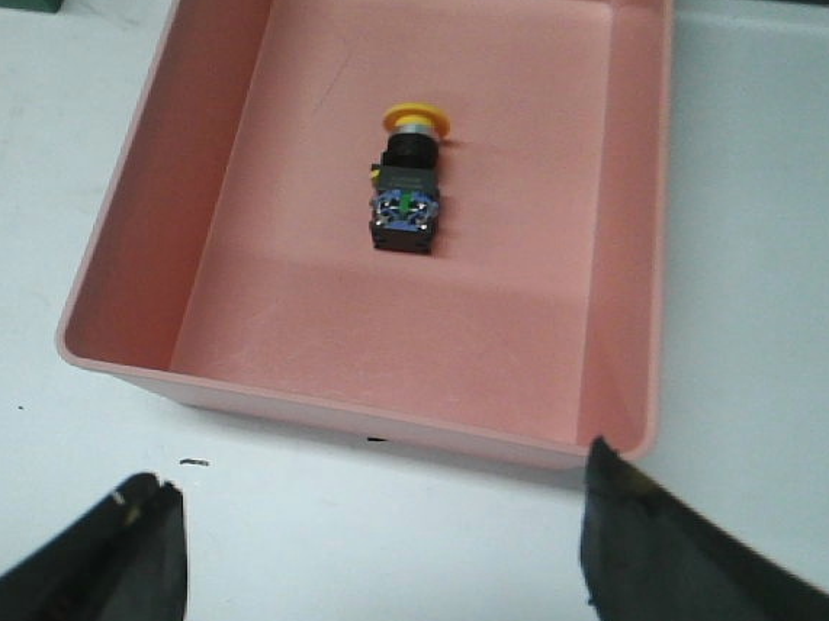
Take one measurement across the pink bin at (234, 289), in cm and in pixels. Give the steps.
Real size ≈ 23.4 cm
Opposite edges: (102, 211), (662, 231)
Size in the image = √((662 - 102)² + (231 - 211)²) = 560 px
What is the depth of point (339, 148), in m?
0.427
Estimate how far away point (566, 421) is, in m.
0.364
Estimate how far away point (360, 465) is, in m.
0.366
